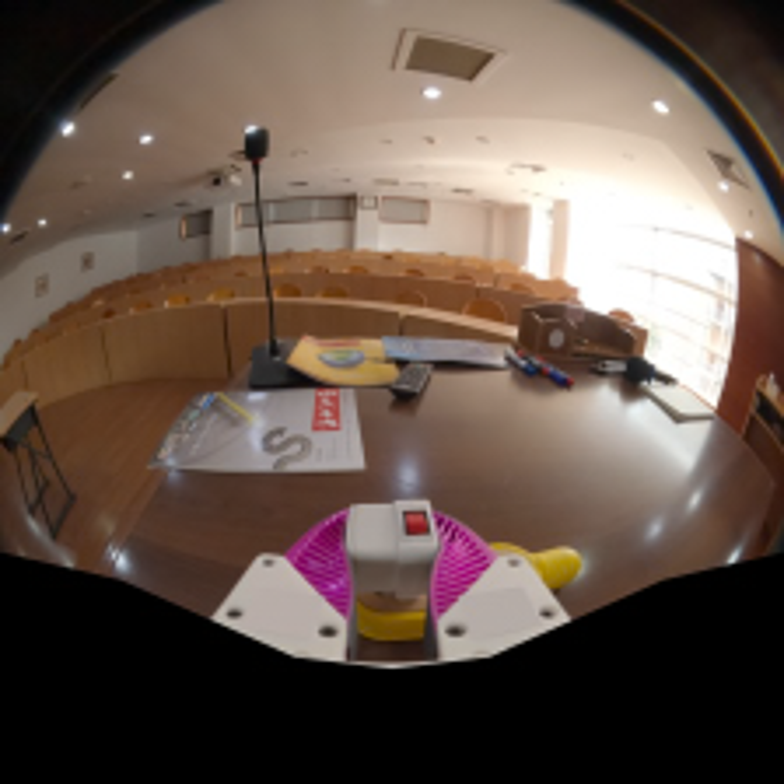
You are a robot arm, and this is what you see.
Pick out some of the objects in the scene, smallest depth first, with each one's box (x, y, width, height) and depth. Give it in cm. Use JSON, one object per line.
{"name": "black remote control", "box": [388, 364, 46, 35], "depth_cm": 51.7}
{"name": "black gooseneck microphone", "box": [245, 126, 67, 262], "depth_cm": 52.4}
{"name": "marker pen", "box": [539, 360, 35, 28], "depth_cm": 59.2}

